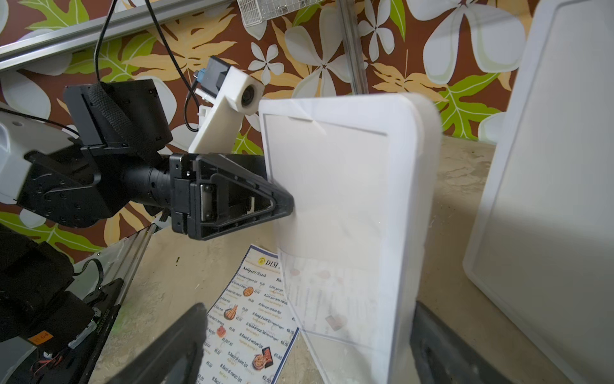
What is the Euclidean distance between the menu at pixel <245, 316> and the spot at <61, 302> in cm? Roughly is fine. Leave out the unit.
28
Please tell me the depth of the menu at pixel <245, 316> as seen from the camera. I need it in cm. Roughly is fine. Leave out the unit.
28
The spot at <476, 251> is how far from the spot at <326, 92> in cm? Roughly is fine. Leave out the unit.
60
